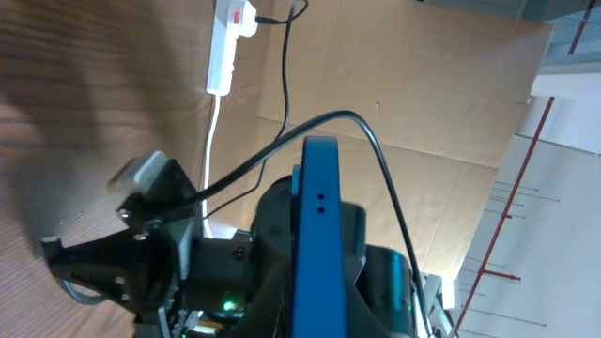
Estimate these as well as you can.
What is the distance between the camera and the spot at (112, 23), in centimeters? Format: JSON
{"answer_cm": 26}

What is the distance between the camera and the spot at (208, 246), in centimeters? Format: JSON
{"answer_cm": 24}

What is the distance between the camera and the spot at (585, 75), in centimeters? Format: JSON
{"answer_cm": 223}

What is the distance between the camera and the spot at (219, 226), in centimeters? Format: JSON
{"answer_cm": 81}

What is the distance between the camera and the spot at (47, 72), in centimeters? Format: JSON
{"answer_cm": 21}

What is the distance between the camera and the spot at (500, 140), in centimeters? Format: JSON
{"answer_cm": 91}

